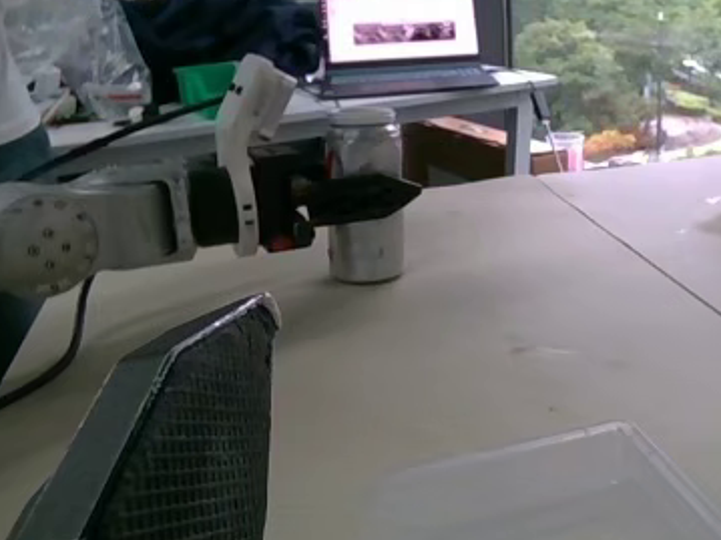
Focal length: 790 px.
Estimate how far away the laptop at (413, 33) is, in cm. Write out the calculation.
Actual size ≈ 32.0 cm
Endpoints: (325, 39), (477, 30)
Size in pixels = √((477 - 325)² + (39 - 30)²) = 152 px
Depth = focal length × actual size / size in pixels = 790 × 32.0 / 152 = 166.3 cm
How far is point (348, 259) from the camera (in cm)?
51.7
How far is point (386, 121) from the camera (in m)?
0.50
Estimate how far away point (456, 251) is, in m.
0.59
